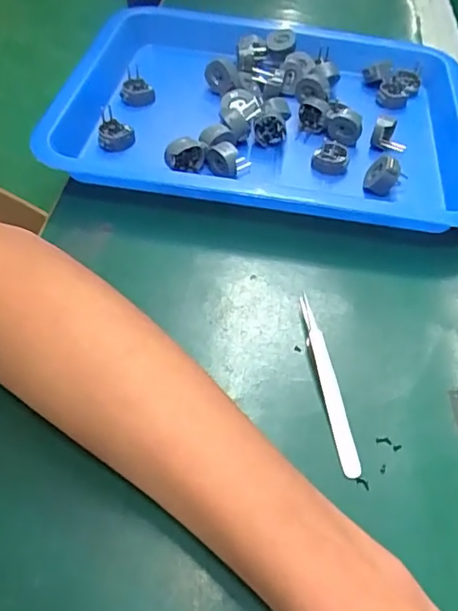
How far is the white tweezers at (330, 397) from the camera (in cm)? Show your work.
Edge pixels: (302, 294), (354, 479)
Physical span across the view ≈ 10.8 cm
Span in pixels = sqrt((354 - 302)^2 + (479 - 294)^2) = 192 px
Focal length ≈ 540 px
Depth = focal length * physical span / span in pixels = 540 * 10.8 / 192 = 30.4 cm
